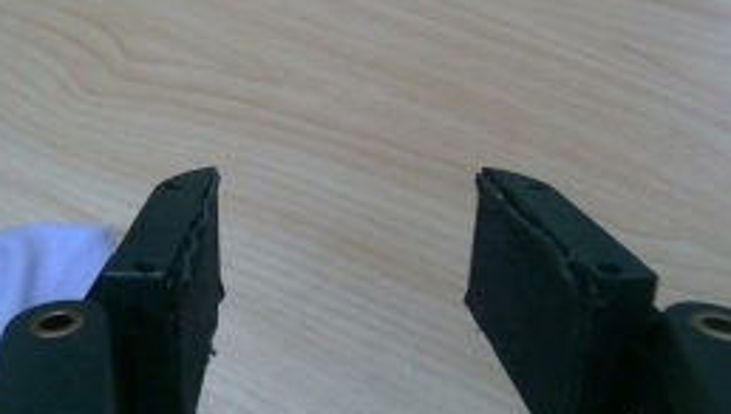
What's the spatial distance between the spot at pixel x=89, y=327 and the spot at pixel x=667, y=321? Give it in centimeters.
6.3
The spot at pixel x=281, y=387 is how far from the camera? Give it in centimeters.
17.8
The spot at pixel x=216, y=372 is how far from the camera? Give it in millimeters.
179
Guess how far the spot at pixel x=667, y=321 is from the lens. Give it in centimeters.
7.2
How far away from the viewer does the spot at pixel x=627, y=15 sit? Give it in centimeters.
28.9
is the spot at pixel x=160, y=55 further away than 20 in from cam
No.
